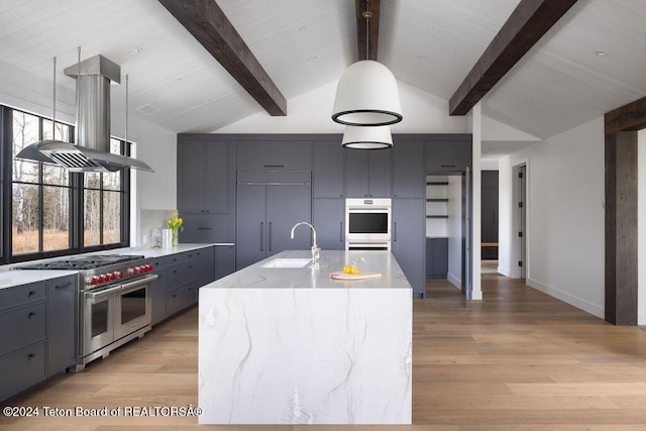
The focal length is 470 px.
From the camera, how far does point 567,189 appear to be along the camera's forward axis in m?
6.54

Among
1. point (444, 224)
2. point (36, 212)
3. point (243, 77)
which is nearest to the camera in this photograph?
point (36, 212)

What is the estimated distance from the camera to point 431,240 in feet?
28.5

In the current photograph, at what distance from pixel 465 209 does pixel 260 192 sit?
3.08 m

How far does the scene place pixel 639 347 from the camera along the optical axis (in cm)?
438

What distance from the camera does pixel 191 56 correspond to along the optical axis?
4707 millimetres

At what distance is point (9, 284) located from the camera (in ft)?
9.92

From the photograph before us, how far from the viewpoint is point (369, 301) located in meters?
2.74

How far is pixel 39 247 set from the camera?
4.16 m

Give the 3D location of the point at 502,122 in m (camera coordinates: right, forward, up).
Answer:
(2.80, 7.38, 1.45)

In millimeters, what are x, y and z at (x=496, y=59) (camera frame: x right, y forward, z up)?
(1693, 4629, 1531)

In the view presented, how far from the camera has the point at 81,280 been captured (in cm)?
371

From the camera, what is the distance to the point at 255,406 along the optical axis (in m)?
2.76

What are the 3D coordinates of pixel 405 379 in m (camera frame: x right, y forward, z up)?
(0.47, 2.73, -0.94)

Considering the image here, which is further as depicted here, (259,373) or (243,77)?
(243,77)

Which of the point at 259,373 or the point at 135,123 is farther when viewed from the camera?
the point at 135,123

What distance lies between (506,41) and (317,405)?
3461 mm

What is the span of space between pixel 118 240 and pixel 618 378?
5180 mm

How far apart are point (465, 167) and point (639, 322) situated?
2.98 meters

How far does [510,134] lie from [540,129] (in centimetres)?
50

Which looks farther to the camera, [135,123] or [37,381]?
[135,123]

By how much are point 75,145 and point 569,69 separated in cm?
455

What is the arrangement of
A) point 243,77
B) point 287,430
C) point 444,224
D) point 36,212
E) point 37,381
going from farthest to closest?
point 444,224 → point 243,77 → point 36,212 → point 37,381 → point 287,430
